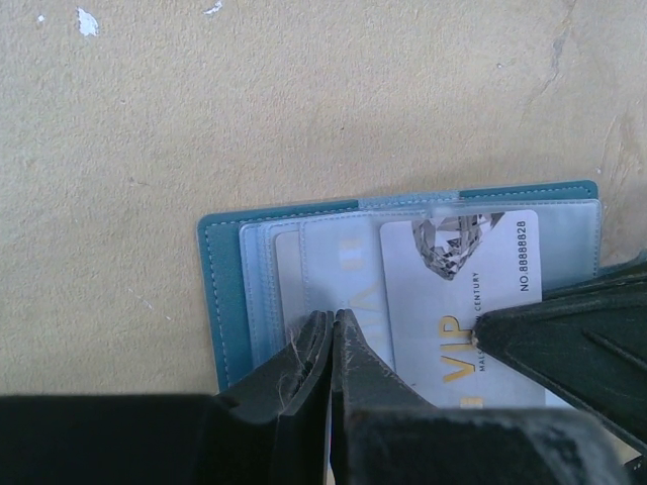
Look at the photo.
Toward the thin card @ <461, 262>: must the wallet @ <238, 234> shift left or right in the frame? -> Right
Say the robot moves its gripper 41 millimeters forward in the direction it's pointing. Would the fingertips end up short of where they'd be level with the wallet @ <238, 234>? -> No
